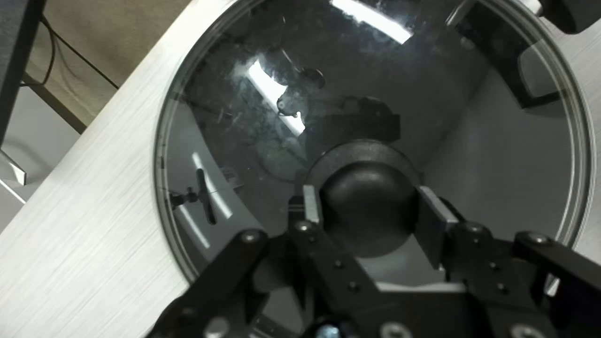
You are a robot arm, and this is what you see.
Okay, point (217,292) versus point (24,207): which one's closer to the camera? point (217,292)
Okay, point (465,306) versus point (56,208): which one's closer to the camera? point (465,306)
Okay, point (104,116) versus point (484,247): which one's closer to the camera? point (484,247)
How far is point (168,291) from me, looking through this camera? In mm, please. 328 millimetres
